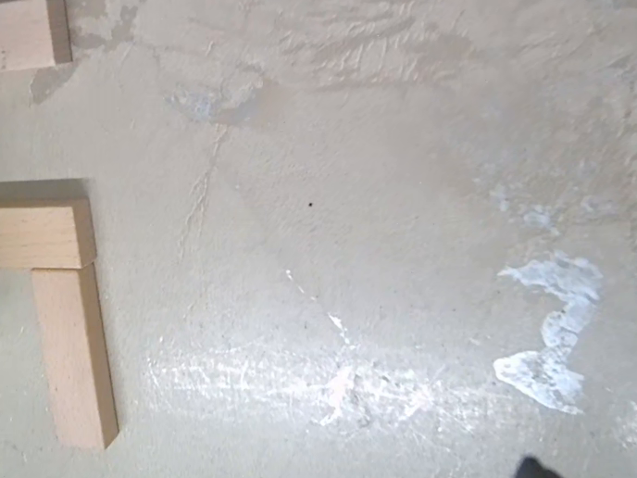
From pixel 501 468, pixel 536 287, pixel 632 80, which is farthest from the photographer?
pixel 501 468

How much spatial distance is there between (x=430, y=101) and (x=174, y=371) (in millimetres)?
168

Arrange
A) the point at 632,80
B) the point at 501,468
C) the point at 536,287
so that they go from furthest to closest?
the point at 501,468 > the point at 536,287 > the point at 632,80

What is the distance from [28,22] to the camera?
0.259 meters

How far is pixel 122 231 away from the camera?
292 mm

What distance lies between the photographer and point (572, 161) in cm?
24.5

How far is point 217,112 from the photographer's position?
0.268 meters

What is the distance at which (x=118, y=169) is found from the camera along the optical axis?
28.4 cm

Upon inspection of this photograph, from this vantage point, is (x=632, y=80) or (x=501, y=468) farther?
(x=501, y=468)

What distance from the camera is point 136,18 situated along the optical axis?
264mm

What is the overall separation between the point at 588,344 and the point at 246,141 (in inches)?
6.01

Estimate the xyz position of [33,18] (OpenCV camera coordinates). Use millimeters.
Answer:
(-129, -93, 258)

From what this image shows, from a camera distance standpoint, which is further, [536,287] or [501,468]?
[501,468]

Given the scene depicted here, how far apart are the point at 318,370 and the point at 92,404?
0.115 meters

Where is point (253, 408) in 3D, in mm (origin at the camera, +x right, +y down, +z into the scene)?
(-33, 72, 300)

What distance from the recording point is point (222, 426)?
1.006 feet

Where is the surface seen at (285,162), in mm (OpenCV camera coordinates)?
(-15, -31, 267)

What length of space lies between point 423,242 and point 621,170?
2.91 inches

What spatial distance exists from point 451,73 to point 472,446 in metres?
0.143

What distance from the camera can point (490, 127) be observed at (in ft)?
0.811

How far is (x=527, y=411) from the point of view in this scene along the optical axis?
0.273 meters

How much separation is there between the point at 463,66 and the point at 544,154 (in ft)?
0.140

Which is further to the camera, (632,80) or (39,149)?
(39,149)
